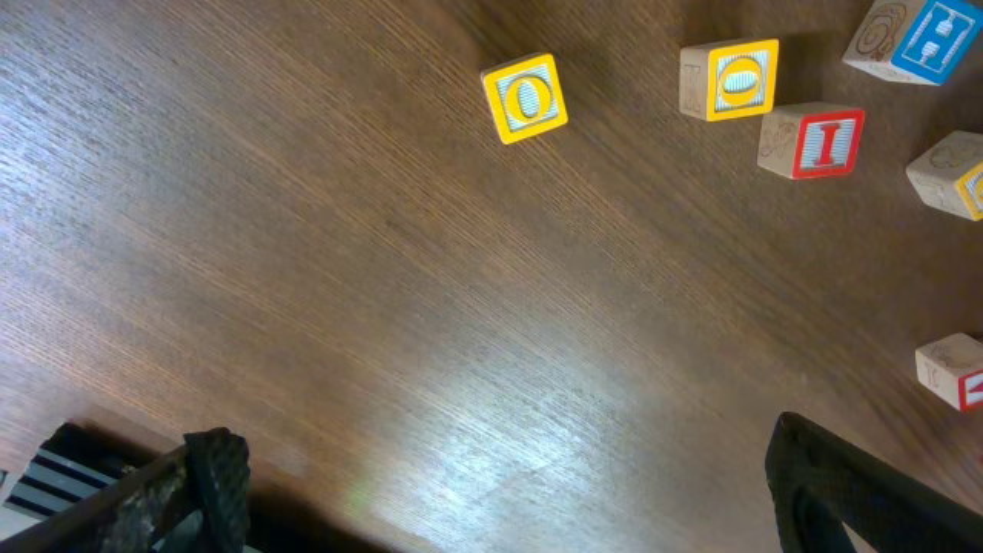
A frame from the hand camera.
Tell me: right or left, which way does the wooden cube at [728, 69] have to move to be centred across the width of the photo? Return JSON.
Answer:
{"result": "left"}
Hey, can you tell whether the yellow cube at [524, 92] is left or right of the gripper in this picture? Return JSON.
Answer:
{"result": "right"}
